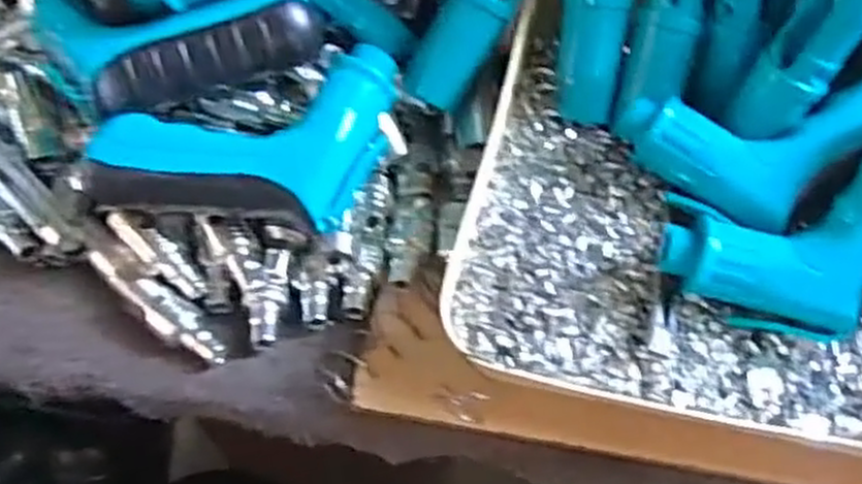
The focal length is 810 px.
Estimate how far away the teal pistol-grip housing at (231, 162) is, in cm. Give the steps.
Opposite edges: (87, 190), (397, 99)
True span ~ 14.8 cm
Span in the image = sqrt((397 - 87)**2 + (190 - 99)**2) = 323 px
Distance from the camera = focal length * true span / span in the image = 810 * 14.8 / 323 = 37.1 cm
